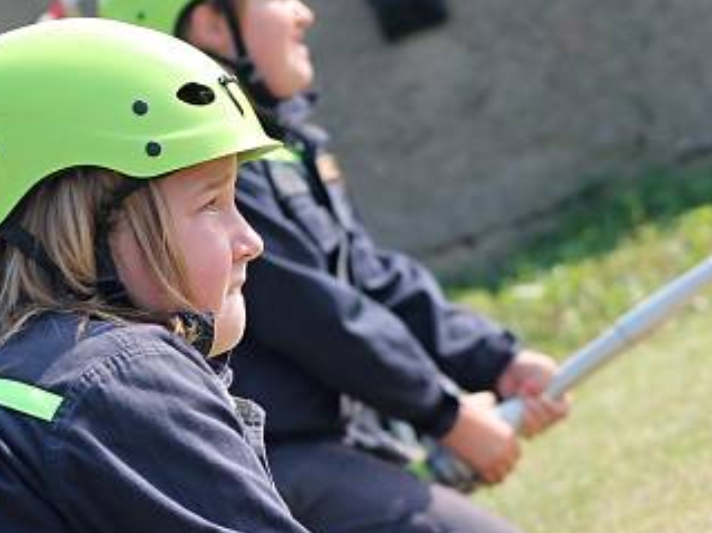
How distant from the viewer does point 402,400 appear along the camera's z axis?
33.2 ft

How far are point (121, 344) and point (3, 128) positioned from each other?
400 millimetres

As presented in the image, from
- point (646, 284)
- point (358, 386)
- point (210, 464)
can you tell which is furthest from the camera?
point (646, 284)

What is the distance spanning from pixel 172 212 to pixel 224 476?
0.52 metres

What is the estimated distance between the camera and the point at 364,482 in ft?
34.2

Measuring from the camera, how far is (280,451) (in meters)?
10.4

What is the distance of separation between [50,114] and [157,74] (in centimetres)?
15

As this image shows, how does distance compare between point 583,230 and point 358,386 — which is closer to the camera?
point 358,386

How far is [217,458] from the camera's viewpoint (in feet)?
17.2

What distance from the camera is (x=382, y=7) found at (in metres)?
19.0

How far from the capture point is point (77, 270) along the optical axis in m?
5.62

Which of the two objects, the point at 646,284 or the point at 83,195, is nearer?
the point at 83,195

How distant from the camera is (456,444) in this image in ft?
34.1

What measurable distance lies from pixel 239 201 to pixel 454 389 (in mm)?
843

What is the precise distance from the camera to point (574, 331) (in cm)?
1735

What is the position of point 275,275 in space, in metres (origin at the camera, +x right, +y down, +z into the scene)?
(-0.17, 0.02, 9.96)

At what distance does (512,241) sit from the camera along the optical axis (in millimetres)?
19638

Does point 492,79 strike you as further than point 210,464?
Yes

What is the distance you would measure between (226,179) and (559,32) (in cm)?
1361

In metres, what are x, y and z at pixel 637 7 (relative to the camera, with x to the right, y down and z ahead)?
(1.14, -1.05, 19.32)

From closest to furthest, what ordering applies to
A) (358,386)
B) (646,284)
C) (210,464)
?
(210,464) < (358,386) < (646,284)

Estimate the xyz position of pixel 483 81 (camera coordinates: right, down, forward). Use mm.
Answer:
(516, -752, 19398)

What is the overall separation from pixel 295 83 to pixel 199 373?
5007mm
